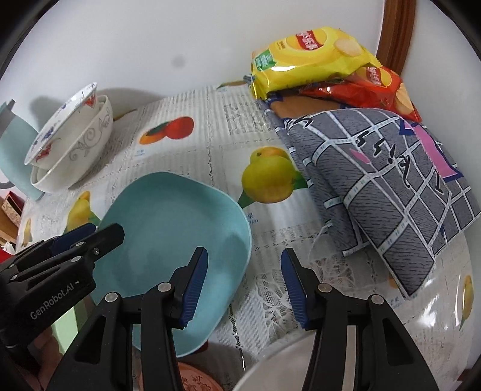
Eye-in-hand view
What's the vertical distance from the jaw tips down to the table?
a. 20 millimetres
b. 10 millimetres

a

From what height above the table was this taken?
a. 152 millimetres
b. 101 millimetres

a

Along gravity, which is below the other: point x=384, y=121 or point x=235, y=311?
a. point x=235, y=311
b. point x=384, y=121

a

